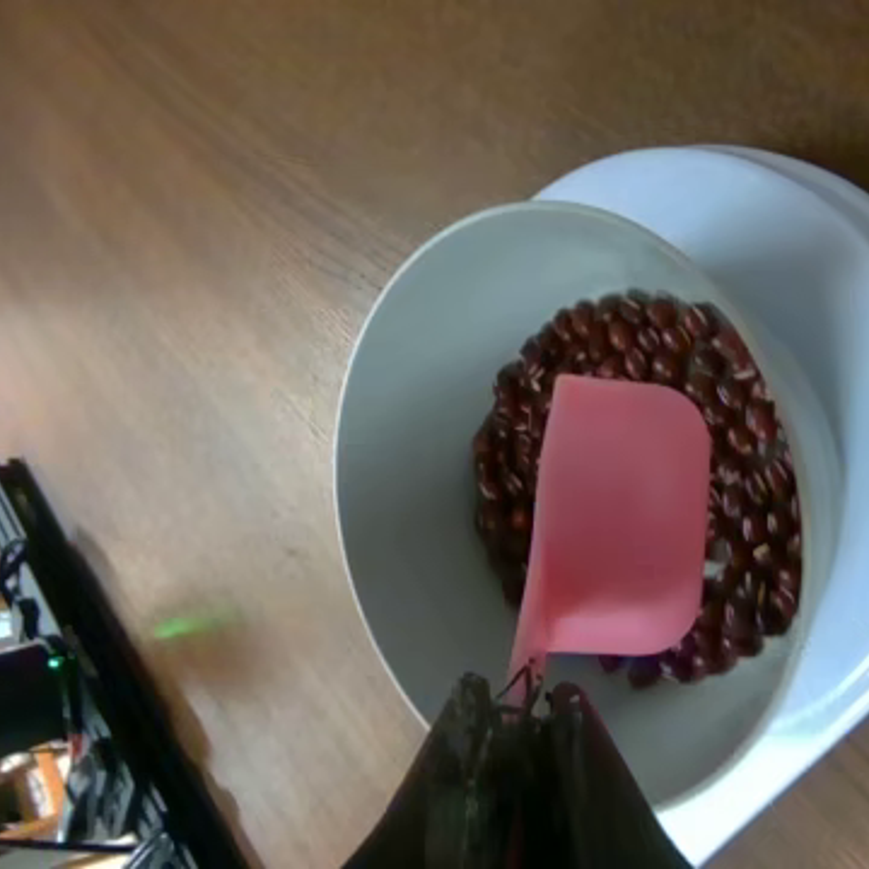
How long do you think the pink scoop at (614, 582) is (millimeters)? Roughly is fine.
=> 42
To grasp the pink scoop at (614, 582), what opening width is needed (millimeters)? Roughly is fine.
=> 26
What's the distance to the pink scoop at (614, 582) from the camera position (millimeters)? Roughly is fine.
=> 116
